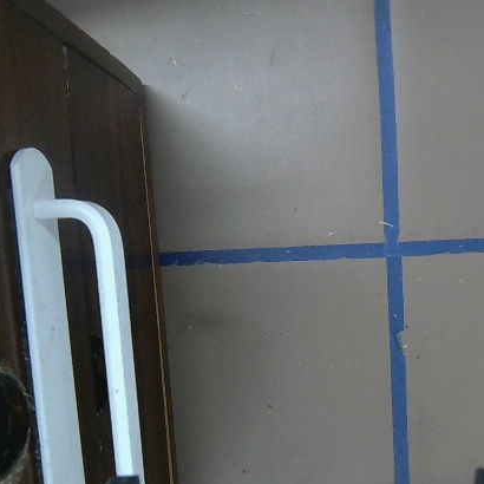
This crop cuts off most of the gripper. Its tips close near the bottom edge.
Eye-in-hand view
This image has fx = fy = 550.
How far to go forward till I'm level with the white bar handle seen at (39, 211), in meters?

around 0.059 meters

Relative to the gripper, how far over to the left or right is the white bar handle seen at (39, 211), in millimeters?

left by 99 millimeters

